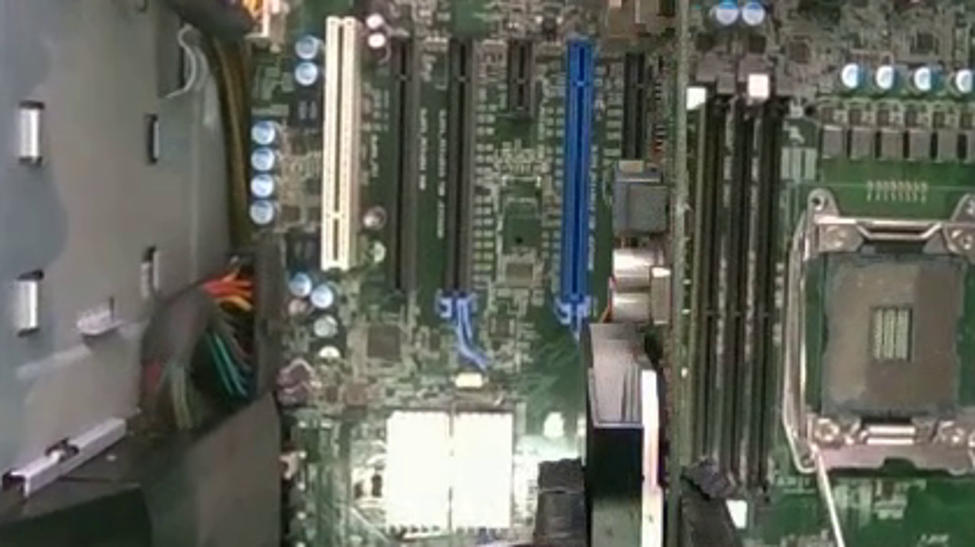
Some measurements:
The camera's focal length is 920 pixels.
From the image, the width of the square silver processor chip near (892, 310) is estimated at 5.1 centimeters.
